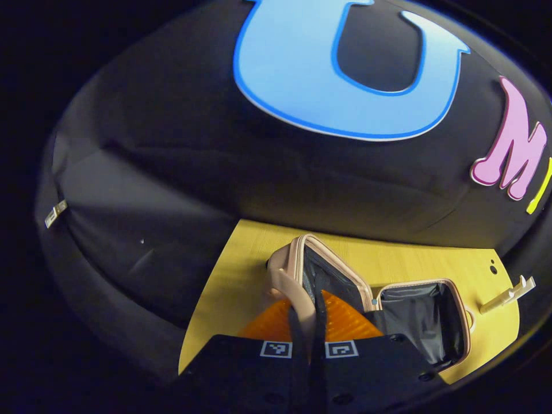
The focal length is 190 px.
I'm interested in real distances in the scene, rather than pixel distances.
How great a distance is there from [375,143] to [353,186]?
0.096 meters

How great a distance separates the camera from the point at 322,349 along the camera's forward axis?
58 mm

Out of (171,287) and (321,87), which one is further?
(171,287)

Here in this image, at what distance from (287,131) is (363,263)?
408 millimetres

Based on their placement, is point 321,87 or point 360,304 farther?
point 360,304

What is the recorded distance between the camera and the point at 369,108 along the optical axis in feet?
0.542

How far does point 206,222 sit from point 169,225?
0.114 meters

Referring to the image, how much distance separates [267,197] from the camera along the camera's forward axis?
0.369m

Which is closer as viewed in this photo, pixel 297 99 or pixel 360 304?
pixel 297 99

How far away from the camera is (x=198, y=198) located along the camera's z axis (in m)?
0.424

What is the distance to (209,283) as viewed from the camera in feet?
1.227

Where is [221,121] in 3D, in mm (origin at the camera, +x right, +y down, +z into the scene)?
(-80, -129, 220)

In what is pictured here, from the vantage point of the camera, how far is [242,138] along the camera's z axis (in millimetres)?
240

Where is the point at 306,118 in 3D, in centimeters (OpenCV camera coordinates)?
(3.0, -11.7, 19.3)

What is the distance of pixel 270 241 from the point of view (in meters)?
0.482

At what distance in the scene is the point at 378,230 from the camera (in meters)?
0.410

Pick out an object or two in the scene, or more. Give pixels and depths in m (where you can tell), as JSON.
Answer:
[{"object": "pale tube", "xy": [509, 293]}, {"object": "yellow wooden tabletop", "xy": [230, 299], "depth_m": 0.346}]

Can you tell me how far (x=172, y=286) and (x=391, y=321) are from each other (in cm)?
57.5
